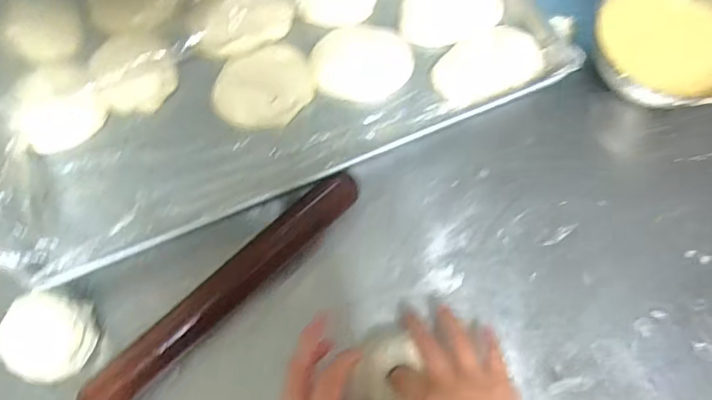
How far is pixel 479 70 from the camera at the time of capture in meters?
0.59

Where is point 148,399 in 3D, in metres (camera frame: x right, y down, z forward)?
(-0.187, 0.180, 0.468)

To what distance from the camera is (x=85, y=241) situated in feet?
1.57

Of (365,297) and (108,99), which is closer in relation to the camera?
(365,297)

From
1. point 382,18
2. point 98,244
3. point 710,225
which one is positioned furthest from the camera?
point 382,18

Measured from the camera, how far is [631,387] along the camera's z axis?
0.49 m

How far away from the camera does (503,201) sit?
0.55m

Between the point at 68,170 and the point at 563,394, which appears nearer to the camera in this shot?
the point at 563,394

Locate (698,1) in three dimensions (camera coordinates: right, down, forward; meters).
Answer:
(0.385, -0.223, 0.583)

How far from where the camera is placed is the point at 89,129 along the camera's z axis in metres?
0.58

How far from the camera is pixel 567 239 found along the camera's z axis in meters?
0.54

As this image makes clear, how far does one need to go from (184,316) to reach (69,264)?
0.381 feet

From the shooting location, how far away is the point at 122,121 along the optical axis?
58.4 cm

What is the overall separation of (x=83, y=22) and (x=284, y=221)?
362 mm

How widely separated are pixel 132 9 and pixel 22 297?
1.155ft

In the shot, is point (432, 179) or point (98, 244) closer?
point (98, 244)

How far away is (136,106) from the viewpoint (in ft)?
1.89

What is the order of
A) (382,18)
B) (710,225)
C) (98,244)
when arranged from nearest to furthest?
(98,244) < (710,225) < (382,18)

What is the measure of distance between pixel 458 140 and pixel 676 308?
0.27 meters

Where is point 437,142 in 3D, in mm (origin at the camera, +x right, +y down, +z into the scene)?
(88, -62, 557)

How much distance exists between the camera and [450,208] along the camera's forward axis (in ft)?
1.80

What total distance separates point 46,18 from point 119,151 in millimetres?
191

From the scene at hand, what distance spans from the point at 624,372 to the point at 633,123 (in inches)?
11.41
